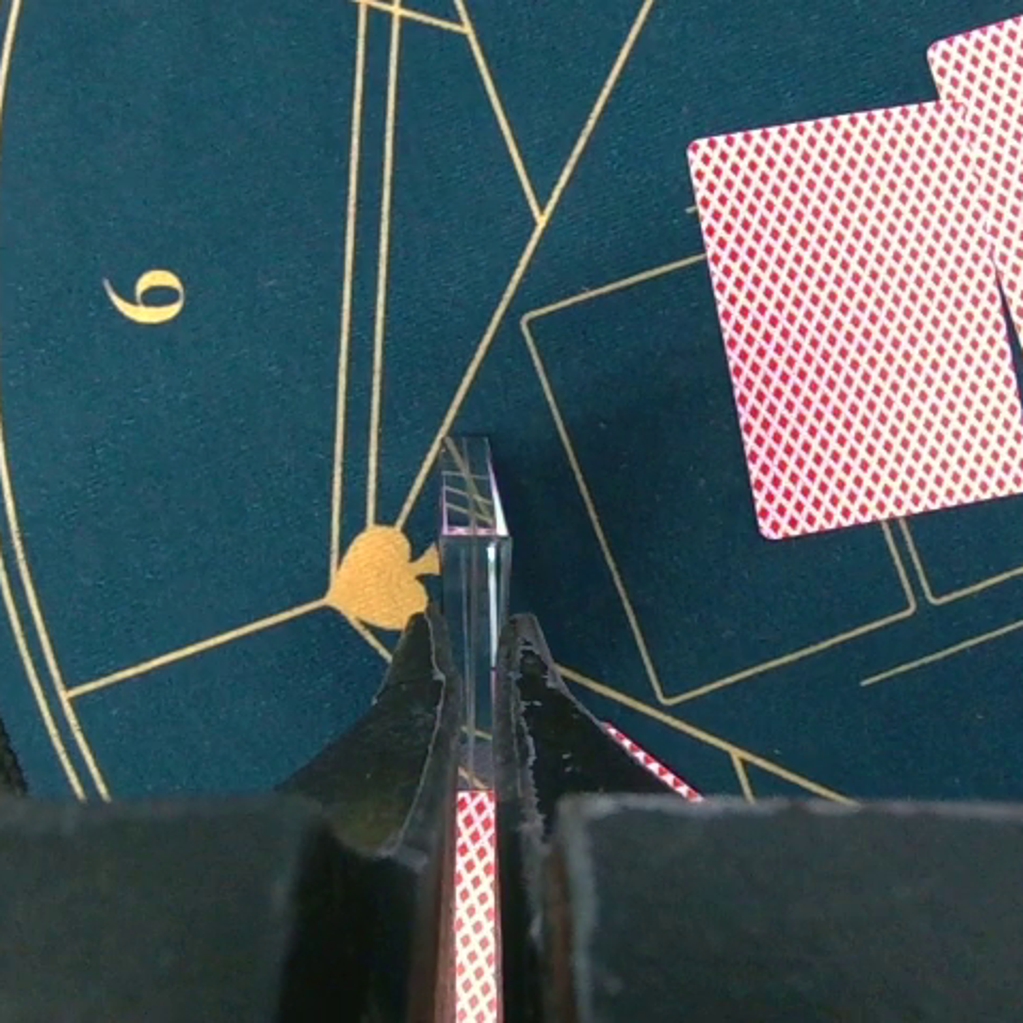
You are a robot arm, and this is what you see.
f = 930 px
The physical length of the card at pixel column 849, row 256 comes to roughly 8.8 cm.
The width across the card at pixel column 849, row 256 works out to 6.2 cm.
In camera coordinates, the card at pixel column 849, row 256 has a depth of 20.1 cm.
